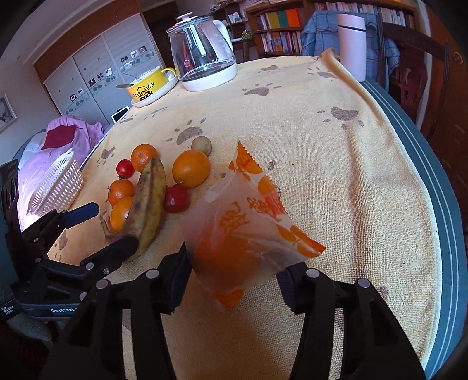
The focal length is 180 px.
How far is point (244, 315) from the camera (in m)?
0.10
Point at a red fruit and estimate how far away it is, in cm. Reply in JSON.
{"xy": [176, 199], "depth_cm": 16.3}
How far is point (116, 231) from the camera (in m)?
0.16
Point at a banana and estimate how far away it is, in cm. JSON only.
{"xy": [149, 205], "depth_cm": 14.3}
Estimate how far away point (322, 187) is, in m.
0.15
